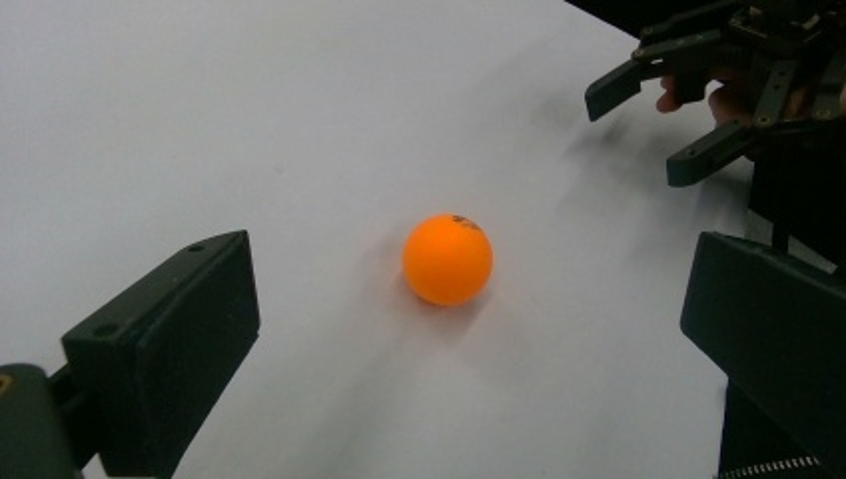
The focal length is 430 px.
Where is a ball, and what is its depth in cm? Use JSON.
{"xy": [447, 260], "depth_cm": 17.7}
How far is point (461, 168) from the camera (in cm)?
26.5
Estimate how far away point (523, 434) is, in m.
0.176
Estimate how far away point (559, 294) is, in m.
0.225
